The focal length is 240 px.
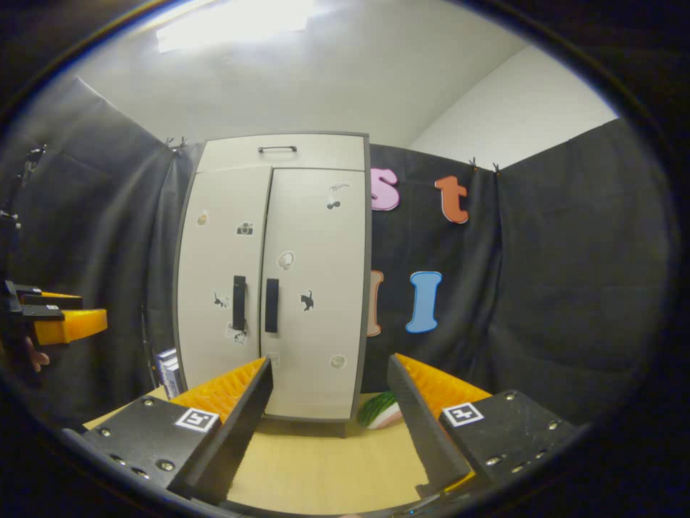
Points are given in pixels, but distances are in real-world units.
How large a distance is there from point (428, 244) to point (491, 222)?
1.472ft

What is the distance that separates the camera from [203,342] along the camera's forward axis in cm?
47.4

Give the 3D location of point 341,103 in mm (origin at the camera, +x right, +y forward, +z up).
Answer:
(2, 1795, 1751)

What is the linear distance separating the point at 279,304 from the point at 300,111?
2.304 metres

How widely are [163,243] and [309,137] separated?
0.744m

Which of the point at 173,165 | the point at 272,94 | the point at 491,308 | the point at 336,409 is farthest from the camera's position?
the point at 272,94

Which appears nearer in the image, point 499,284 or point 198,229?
point 198,229

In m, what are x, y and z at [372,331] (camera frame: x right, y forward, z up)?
(0.125, 0.955, -0.356)

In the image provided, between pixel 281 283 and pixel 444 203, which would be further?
pixel 444 203

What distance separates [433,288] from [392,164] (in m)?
0.702

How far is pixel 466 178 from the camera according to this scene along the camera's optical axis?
110.0 cm

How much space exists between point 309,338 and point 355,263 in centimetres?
23.8

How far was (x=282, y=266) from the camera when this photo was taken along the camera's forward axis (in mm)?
540

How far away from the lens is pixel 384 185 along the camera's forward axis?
100.6cm

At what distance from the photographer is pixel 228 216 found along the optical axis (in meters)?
0.521

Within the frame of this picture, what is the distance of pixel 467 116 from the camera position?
4.660 ft

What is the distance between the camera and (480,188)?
42.75 inches

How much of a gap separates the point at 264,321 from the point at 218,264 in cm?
19.7

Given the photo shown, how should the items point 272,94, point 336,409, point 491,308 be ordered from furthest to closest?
point 272,94, point 491,308, point 336,409

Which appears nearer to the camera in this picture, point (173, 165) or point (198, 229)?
point (198, 229)

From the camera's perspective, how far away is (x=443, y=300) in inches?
40.11

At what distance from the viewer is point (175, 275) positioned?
47.9 centimetres

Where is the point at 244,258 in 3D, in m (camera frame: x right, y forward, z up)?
(-0.239, 0.513, 0.002)
